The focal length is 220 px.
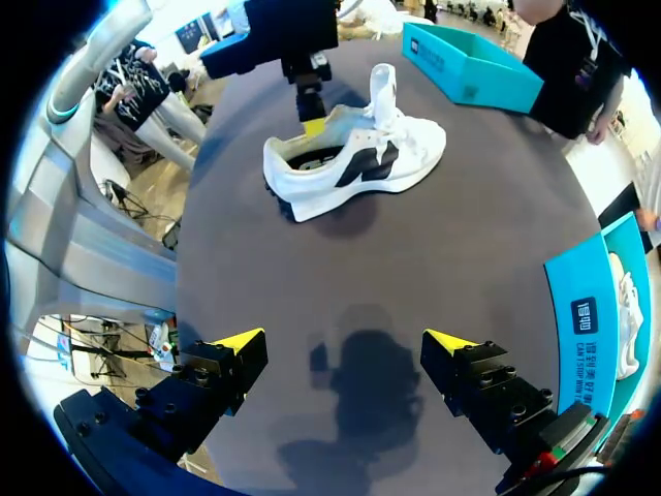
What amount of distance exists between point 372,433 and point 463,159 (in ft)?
1.519

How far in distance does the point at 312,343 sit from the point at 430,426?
8.03 inches

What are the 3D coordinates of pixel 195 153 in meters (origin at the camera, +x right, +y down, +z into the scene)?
(-1.406, -0.948, 1.531)

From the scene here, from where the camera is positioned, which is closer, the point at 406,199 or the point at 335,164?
the point at 335,164

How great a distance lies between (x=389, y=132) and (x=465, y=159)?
0.608ft

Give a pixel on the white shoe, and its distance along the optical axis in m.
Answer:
(351,166), 0.255 m

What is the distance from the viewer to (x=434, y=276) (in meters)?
0.274

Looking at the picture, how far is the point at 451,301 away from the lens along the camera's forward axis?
0.261 metres

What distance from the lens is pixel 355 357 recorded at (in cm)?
25.3

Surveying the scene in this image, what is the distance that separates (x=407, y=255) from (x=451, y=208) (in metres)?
0.109

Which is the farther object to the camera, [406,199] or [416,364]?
[406,199]

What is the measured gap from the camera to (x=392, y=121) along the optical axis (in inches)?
9.02

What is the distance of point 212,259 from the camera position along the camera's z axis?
0.316m

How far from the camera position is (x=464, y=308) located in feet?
0.838

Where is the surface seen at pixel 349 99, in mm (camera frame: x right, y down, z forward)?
(11, -353, 407)

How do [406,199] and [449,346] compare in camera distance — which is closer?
[449,346]

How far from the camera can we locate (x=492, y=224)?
286 millimetres

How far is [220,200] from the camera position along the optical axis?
352mm
